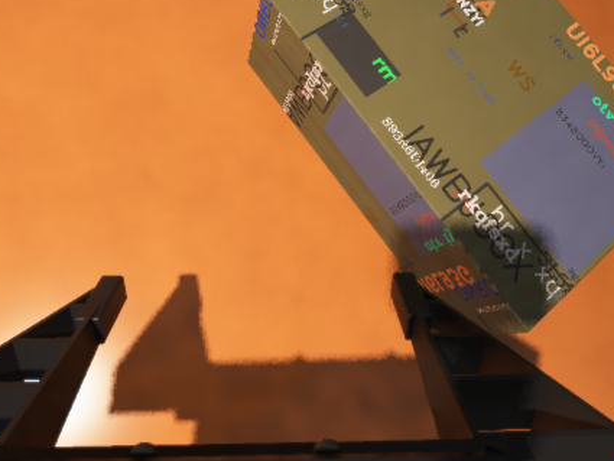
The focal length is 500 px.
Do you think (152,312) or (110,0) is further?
(110,0)

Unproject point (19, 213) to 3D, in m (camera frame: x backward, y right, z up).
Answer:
(-0.231, -0.134, 0.008)

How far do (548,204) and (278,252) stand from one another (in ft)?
0.422

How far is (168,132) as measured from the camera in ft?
0.838

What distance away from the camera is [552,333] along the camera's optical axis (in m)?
0.279

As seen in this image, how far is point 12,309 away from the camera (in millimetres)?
221

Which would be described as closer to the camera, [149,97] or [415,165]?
[415,165]

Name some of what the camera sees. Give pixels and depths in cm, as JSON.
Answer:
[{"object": "box", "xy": [464, 119], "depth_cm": 22.6}]

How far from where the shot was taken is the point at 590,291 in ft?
0.954

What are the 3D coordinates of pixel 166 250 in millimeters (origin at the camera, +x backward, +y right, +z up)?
(-242, -68, -10)

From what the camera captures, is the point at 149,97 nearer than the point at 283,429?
No

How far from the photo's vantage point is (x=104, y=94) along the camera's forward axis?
25.3 centimetres

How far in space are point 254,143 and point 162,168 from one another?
0.163 ft

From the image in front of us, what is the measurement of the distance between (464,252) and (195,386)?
13.5cm

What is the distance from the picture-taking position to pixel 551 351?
27.6 centimetres

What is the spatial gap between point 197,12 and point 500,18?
16.0 centimetres

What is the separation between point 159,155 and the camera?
0.826 ft

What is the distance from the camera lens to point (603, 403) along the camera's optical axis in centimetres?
27.6
